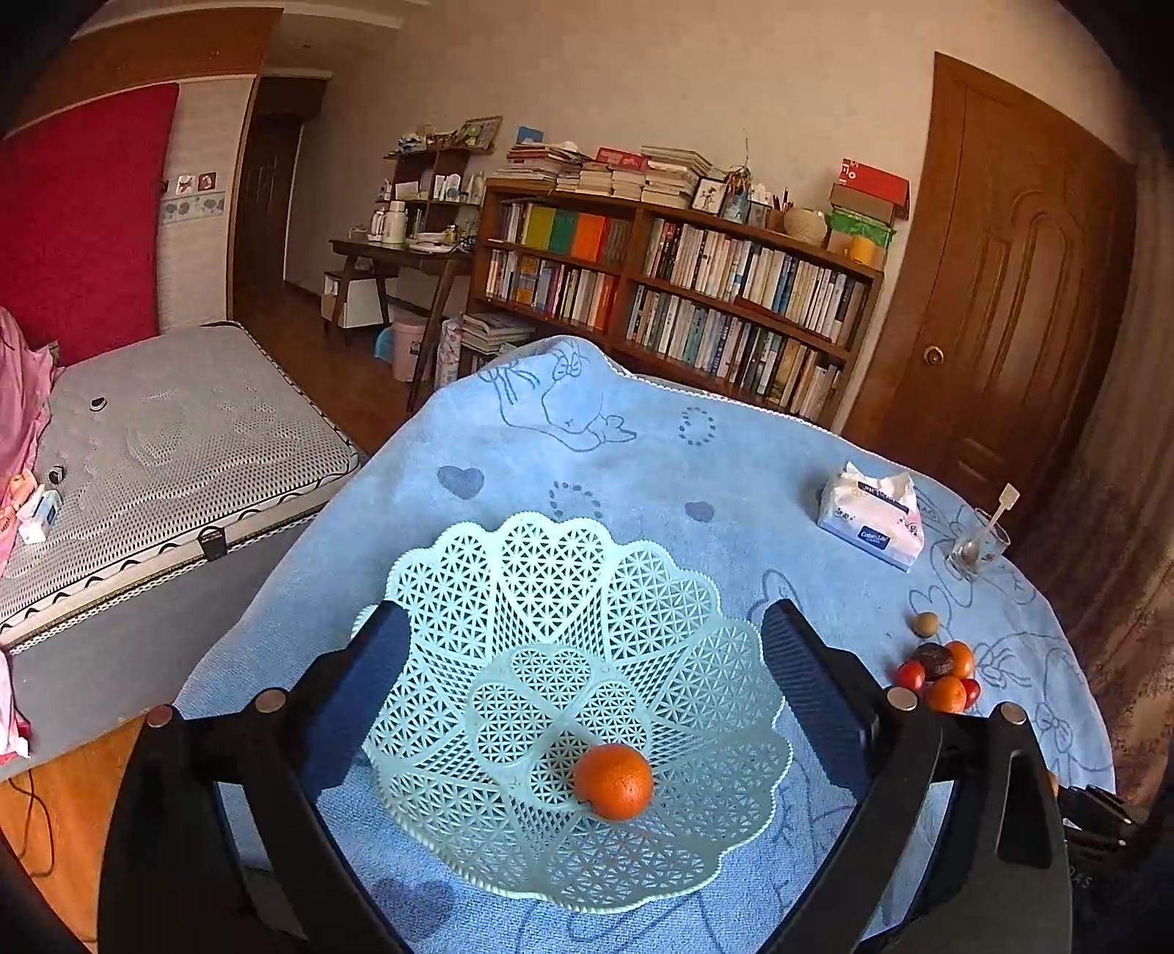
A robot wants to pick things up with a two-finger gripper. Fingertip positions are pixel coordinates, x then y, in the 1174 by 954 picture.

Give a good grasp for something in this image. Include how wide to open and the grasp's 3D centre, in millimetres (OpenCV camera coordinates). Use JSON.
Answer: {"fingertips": [[565, 834], [640, 743]], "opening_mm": 65, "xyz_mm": [12, 149, 183]}

